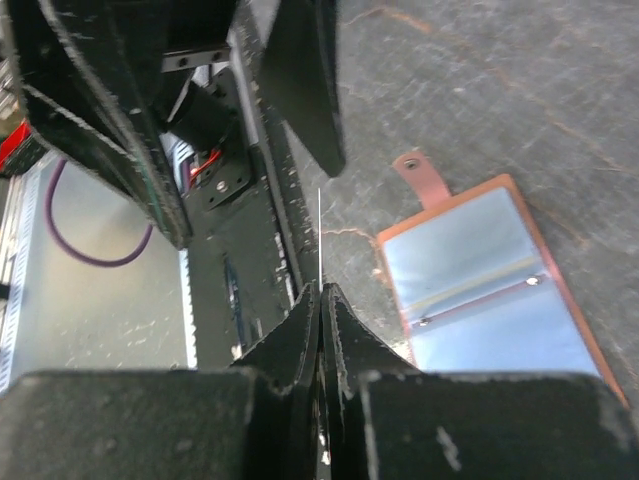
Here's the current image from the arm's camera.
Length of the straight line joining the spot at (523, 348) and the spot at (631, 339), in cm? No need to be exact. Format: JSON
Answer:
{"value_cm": 5}
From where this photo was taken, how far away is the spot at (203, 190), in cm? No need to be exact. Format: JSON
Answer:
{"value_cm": 48}
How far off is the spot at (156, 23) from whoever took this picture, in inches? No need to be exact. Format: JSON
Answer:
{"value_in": 7}
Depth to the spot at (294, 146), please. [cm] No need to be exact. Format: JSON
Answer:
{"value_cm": 43}
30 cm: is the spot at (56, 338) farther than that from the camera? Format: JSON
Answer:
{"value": true}
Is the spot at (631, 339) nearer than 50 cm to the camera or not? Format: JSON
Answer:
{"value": true}
